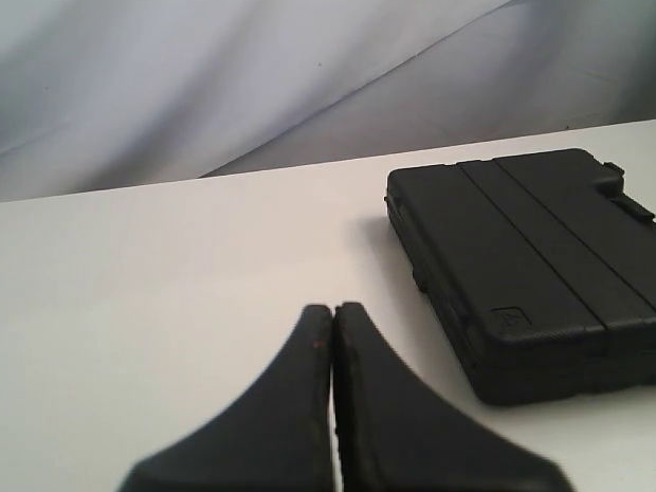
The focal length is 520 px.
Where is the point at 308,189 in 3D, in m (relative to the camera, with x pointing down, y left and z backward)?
(-0.069, 0.024, -0.633)

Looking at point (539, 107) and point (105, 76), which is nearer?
point (105, 76)

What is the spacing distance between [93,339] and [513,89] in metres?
0.889

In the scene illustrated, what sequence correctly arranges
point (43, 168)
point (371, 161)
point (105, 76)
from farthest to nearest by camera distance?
point (43, 168) → point (105, 76) → point (371, 161)

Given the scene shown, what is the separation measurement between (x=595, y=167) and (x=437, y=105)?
0.530 metres

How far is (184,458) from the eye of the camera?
0.195 ft

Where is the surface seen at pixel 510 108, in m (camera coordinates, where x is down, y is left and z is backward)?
(-0.274, -0.363, -1.031)

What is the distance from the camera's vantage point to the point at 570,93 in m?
1.034

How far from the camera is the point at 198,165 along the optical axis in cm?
96.5

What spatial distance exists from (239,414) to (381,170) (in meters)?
0.611

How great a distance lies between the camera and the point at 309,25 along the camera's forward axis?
873mm

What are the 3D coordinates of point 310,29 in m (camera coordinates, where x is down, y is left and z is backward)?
(-0.370, 0.030, -0.877)

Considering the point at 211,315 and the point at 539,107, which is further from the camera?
the point at 539,107

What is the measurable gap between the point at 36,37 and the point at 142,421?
2.315 feet

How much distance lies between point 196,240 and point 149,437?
9.54 inches

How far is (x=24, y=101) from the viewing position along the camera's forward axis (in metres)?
0.844

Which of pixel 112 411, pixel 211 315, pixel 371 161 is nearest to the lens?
pixel 112 411

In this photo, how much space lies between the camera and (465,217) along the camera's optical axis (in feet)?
1.469

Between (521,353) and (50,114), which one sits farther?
(50,114)

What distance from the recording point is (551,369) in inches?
13.03

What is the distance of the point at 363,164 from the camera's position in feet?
2.251

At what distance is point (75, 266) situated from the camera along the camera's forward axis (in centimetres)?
52.3

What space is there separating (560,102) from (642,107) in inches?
7.01
